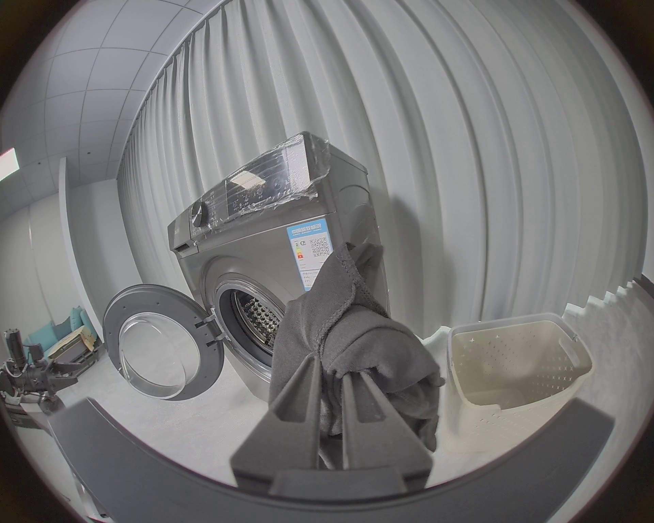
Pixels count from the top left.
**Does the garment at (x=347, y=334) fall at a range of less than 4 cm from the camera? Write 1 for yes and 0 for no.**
0

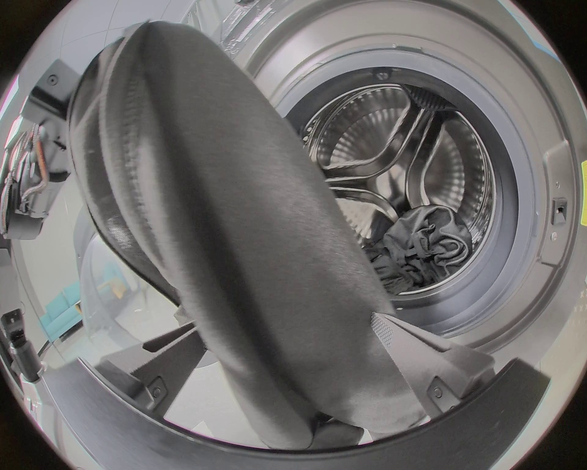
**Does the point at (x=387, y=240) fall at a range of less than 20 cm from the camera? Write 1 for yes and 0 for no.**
0

